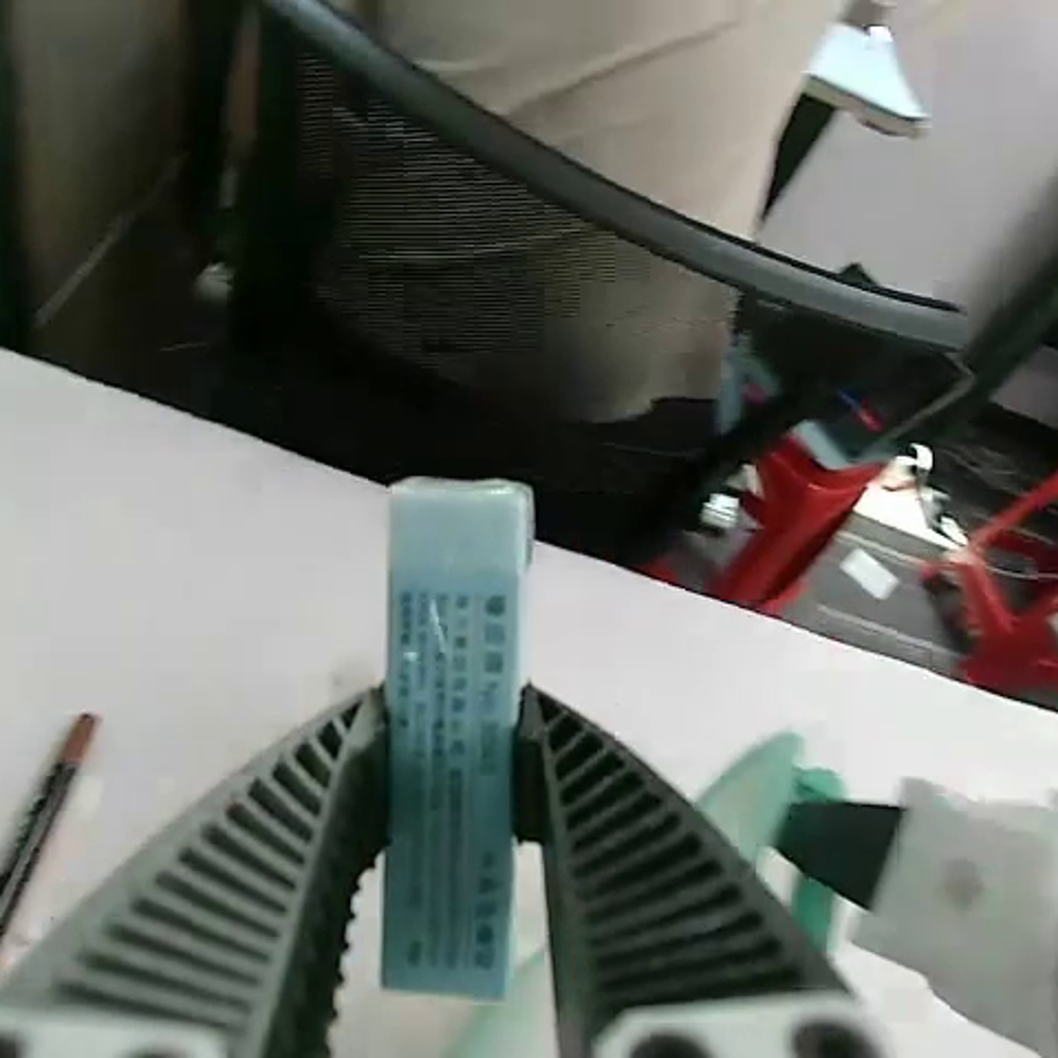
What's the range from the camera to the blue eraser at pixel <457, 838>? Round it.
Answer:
Depth: 13 centimeters.
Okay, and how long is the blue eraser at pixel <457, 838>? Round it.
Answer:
Roughly 7 centimeters.
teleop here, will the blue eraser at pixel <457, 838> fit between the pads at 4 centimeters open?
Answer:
yes
